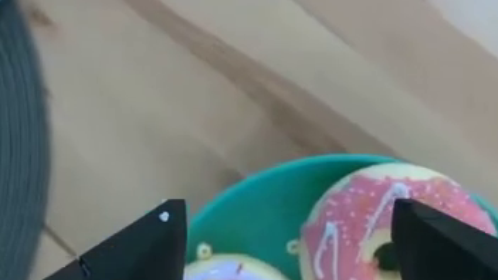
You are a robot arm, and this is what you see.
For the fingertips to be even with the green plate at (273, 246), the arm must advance 9.5 cm.
